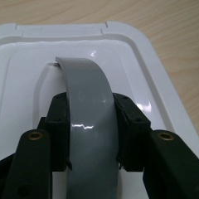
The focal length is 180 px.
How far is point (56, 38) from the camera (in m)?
0.178
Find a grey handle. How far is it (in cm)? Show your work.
Pixel: (88, 112)
Edges: (70, 129), (117, 125)
Apparent span = √((117 − 70)² + (129 − 125)²) = 47 px
Physical span ≈ 2.3 cm
Distance = focal length × physical span ÷ apparent span = 180 × 2.3 ÷ 47 = 8.8 cm
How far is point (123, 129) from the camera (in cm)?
8.1
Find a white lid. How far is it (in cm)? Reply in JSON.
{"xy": [2, 83], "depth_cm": 15.8}
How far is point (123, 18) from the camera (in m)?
0.208
